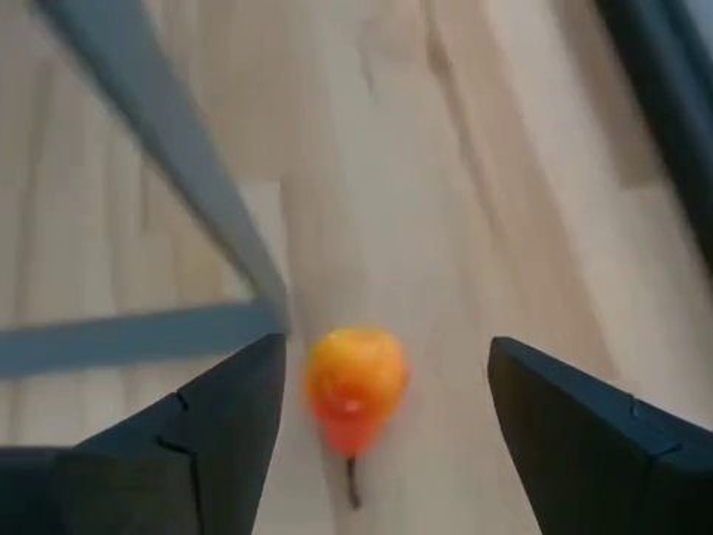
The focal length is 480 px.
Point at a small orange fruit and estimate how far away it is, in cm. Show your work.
Location: (355, 388)
Edge pixels: (306, 393), (385, 425)
Apparent size = √((385 − 306)² + (425 − 393)²) = 85 px
True size ≈ 2.3 cm
Depth = focal length × true size / apparent size = 480 × 2.3 / 85 = 13.0 cm
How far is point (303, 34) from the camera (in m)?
0.18
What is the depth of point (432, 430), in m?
0.14
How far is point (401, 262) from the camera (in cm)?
15.5
